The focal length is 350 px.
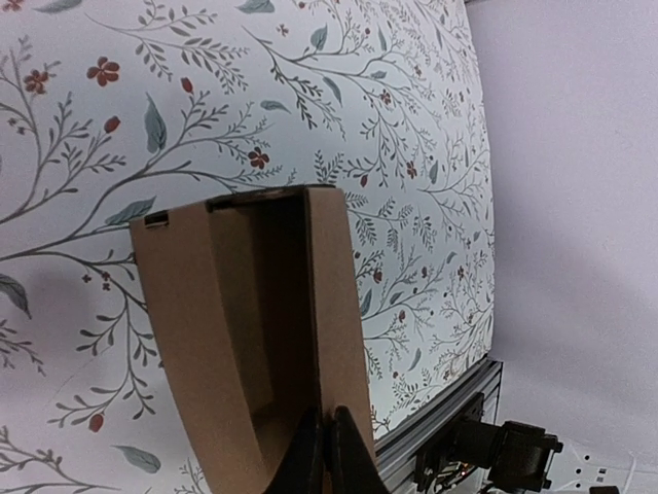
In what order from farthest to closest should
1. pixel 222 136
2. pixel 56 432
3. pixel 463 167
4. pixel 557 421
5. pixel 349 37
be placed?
pixel 557 421 → pixel 463 167 → pixel 349 37 → pixel 222 136 → pixel 56 432

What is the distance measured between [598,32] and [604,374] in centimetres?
59.8

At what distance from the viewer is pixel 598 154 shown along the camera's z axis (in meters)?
0.443

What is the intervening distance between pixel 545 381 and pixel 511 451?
26.1 cm

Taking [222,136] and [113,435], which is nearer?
[113,435]

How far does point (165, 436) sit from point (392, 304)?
8.54 inches

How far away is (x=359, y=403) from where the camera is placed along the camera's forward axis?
112mm

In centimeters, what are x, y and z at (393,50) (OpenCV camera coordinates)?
(7.0, -19.7, 32.3)

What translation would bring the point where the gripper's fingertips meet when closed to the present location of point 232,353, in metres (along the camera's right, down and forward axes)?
(-0.029, -0.018, 0.008)

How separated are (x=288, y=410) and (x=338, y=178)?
184 millimetres

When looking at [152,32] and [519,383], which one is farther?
[519,383]

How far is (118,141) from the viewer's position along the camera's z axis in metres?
0.147

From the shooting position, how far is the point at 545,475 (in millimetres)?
287

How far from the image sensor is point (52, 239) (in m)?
0.125

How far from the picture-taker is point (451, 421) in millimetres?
406

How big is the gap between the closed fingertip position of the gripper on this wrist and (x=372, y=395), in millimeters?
217

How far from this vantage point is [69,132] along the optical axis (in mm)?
129

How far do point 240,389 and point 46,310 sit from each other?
102mm

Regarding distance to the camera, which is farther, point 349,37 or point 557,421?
point 557,421

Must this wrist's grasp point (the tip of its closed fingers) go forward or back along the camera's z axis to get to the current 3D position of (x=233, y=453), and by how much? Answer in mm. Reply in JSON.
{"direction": "forward", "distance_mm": 28}

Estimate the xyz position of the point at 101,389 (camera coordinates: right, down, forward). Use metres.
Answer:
(-0.110, 0.072, 0.137)

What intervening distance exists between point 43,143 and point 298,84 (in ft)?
0.558

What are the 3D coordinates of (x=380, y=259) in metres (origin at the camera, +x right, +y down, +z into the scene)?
(0.047, 0.016, 0.297)

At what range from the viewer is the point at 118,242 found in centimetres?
14.9

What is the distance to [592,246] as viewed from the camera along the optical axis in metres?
0.460

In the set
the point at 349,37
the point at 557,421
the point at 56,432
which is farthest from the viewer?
the point at 557,421

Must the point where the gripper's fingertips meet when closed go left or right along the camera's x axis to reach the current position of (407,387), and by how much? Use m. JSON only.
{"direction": "right", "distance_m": 0.083}
